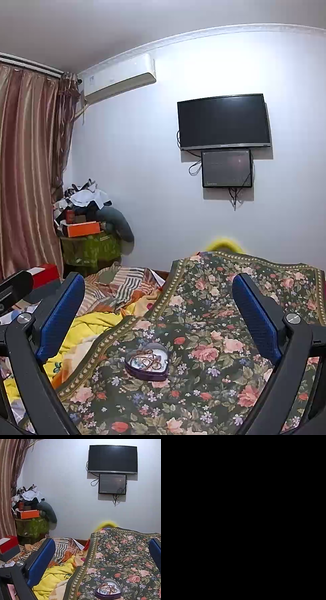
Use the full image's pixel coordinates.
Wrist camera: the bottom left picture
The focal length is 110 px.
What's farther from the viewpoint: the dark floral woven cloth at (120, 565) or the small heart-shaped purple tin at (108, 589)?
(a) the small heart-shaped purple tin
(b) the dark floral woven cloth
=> b
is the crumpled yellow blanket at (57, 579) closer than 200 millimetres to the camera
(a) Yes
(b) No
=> b
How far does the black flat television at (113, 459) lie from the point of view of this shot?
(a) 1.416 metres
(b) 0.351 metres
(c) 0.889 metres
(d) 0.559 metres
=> a
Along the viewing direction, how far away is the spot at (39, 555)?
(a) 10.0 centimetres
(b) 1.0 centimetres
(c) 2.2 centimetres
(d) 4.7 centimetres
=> a
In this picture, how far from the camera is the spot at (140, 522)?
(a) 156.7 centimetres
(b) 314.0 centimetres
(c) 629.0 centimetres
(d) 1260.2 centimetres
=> a
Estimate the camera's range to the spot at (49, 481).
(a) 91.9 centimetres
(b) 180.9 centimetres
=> b
